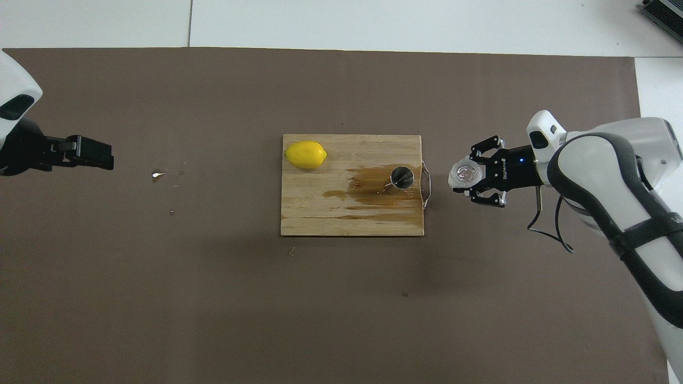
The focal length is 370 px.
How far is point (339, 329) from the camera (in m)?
0.842
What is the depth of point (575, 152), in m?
0.474
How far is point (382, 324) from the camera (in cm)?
84.4
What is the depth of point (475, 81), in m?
0.927
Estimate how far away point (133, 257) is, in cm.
85.0
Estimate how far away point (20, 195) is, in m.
0.877
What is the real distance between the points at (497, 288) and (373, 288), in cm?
28.8
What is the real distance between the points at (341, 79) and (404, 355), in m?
0.680
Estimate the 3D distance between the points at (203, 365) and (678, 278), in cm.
84.9
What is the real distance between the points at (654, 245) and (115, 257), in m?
0.979
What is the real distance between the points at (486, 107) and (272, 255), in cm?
64.3
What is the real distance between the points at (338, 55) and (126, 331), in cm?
82.3
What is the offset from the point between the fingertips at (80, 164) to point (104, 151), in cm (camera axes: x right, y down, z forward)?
7.7, -1.2, -6.5
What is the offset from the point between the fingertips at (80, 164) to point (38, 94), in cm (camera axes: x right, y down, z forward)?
8.1, -5.7, -17.4
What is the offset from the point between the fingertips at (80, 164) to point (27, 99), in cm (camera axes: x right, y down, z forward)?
7.5, -5.1, -18.0
